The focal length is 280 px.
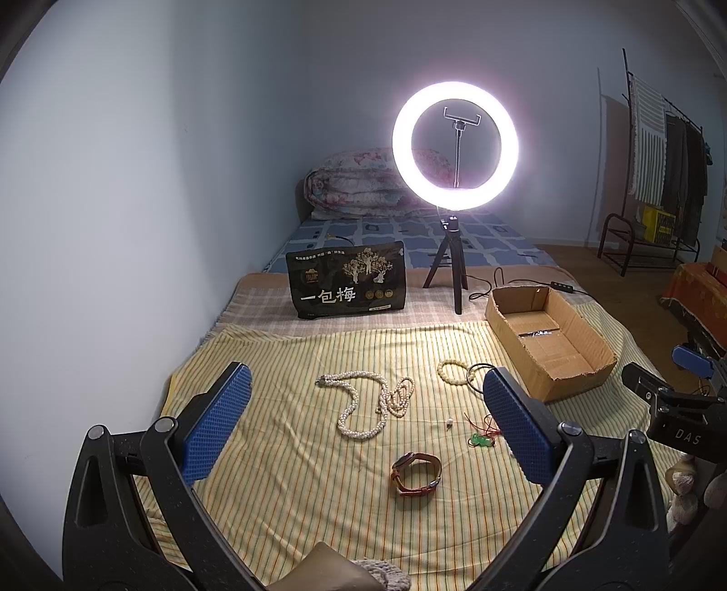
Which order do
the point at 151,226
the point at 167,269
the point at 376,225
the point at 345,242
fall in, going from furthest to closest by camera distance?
the point at 376,225, the point at 345,242, the point at 167,269, the point at 151,226

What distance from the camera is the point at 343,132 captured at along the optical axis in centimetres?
153.7

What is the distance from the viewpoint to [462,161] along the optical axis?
1.600 feet

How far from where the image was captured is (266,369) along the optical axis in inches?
17.33

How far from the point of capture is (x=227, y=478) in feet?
0.863

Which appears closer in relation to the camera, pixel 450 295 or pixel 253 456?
pixel 253 456

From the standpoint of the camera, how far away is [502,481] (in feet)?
0.818

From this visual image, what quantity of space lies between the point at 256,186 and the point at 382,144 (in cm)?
104.2

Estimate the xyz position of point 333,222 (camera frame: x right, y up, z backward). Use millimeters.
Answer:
(-143, 294, -1267)

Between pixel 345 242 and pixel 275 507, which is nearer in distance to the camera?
pixel 275 507

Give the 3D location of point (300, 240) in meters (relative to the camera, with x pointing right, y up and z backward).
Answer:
(-0.257, 0.184, -1.095)

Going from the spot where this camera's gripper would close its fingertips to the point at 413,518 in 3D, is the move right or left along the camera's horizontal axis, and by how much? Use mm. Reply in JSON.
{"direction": "right", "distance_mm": 55}

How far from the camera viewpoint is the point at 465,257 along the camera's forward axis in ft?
2.889

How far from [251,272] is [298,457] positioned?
0.607 metres

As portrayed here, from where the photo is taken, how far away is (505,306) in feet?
1.775

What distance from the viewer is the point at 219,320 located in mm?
574

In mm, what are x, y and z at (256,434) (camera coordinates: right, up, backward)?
(-151, -207, -331)

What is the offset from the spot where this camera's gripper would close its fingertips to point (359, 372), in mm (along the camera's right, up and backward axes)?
(-8, -103, -306)

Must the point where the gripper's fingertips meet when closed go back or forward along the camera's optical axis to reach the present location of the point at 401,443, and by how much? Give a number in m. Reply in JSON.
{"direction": "forward", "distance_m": 0.193}

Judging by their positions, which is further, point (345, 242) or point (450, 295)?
point (345, 242)

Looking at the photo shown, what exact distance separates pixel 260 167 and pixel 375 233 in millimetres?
507

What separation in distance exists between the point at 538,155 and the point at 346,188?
143.0cm

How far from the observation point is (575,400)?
0.329 m

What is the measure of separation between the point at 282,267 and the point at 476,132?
150.4 cm

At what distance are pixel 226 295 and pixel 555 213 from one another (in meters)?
2.201

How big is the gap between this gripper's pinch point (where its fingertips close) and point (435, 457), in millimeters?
245

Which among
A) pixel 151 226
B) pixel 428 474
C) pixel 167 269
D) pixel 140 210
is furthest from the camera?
pixel 167 269
